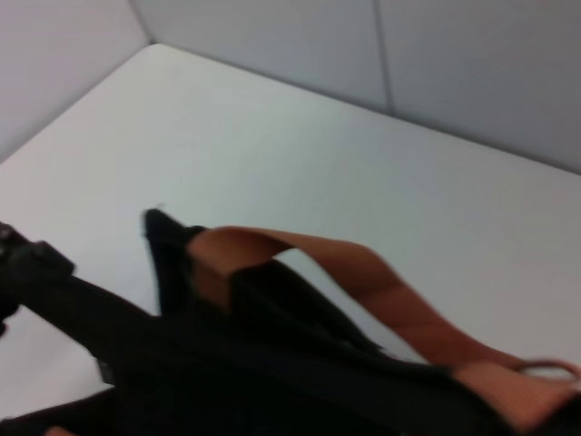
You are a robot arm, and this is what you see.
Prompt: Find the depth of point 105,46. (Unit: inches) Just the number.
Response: 29.5

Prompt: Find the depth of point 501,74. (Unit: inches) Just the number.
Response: 18.1

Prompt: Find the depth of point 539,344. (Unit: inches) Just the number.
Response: 16.0

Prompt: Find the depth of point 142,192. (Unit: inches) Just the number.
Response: 23.1

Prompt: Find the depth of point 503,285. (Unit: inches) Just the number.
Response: 17.4

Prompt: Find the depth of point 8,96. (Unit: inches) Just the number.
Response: 26.5

